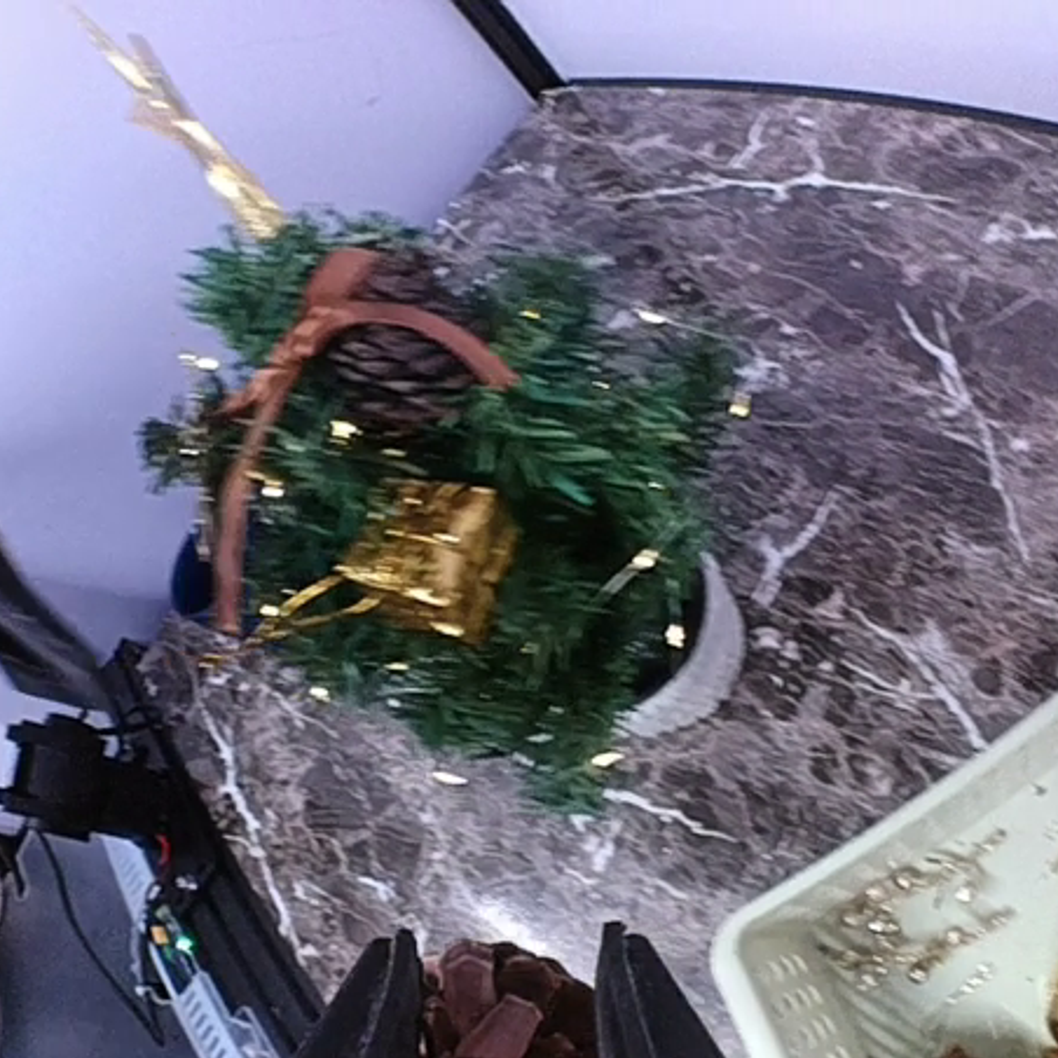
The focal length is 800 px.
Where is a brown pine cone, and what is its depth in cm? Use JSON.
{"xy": [504, 1042], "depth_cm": 9.6}
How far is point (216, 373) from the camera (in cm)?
21.3
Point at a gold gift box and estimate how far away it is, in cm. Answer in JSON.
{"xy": [415, 555], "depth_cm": 18.8}
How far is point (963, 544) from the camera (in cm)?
33.4
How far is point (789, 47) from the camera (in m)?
0.50
